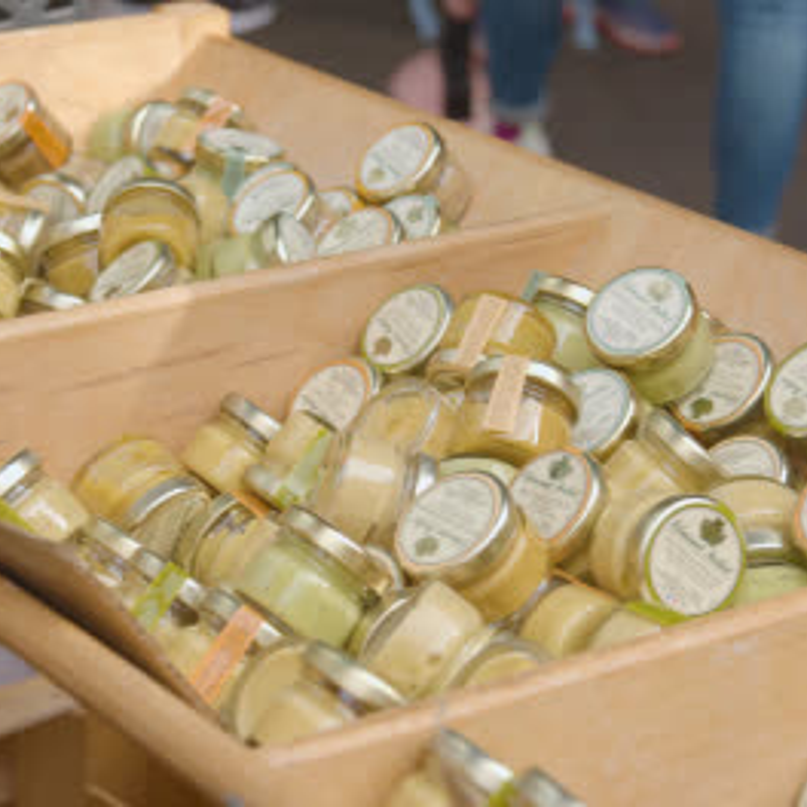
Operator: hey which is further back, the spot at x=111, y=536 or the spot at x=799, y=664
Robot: the spot at x=111, y=536
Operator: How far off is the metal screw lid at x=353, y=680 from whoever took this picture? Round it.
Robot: 94 centimeters
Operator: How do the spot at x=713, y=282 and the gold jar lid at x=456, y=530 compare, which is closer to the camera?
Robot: the gold jar lid at x=456, y=530
